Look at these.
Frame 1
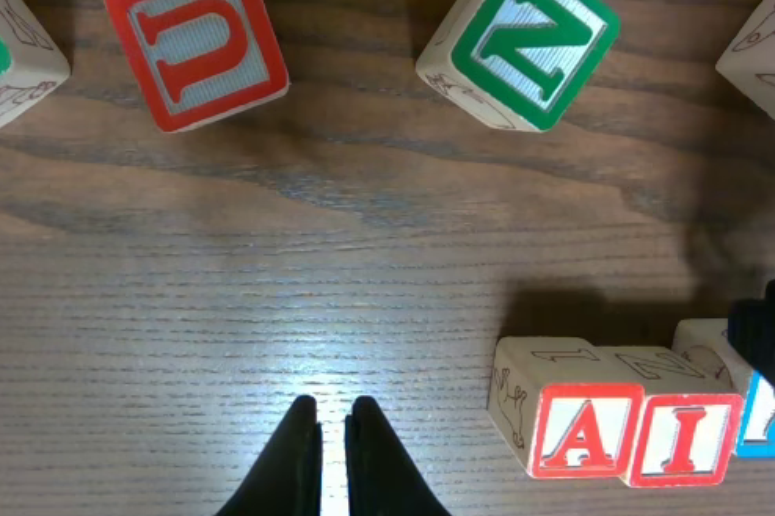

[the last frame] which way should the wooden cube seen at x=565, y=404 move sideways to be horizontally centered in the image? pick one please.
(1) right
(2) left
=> (2) left
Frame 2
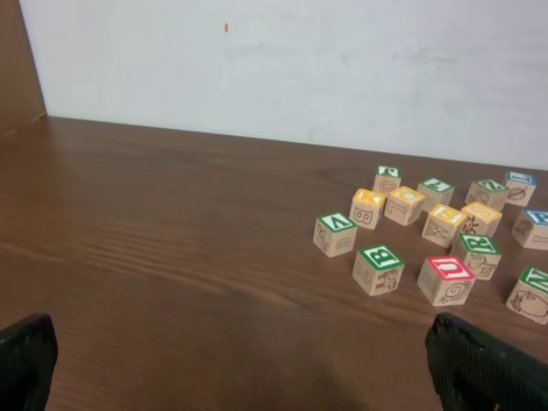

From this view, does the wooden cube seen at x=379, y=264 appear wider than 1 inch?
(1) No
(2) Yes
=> (2) Yes
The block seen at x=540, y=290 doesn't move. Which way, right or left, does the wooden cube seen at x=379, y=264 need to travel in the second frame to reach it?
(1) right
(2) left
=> (1) right
